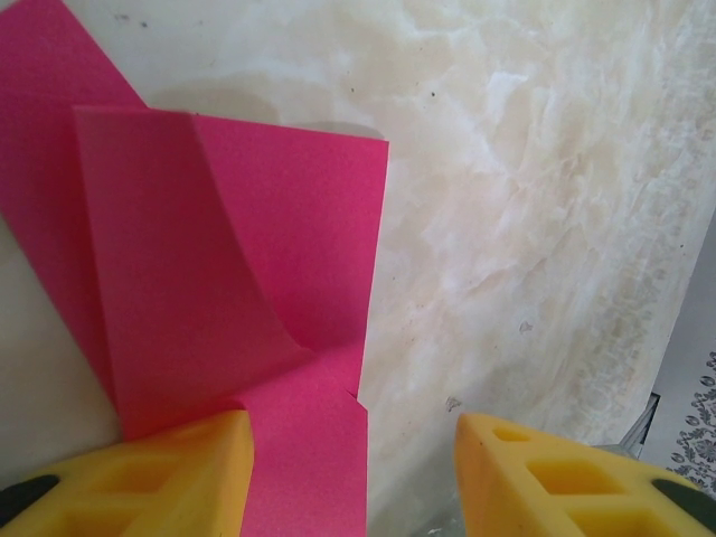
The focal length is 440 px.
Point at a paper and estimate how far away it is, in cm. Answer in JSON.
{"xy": [197, 235], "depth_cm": 7.2}
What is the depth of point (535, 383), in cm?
22.0
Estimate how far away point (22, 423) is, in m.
0.07
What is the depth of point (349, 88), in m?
0.09
